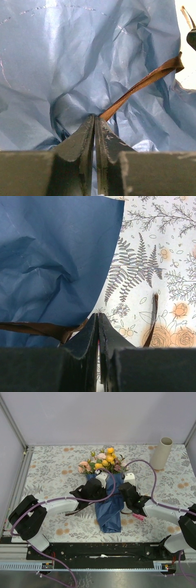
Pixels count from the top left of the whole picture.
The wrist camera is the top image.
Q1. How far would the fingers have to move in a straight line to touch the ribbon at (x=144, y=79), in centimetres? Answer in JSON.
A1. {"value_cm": 5.9}

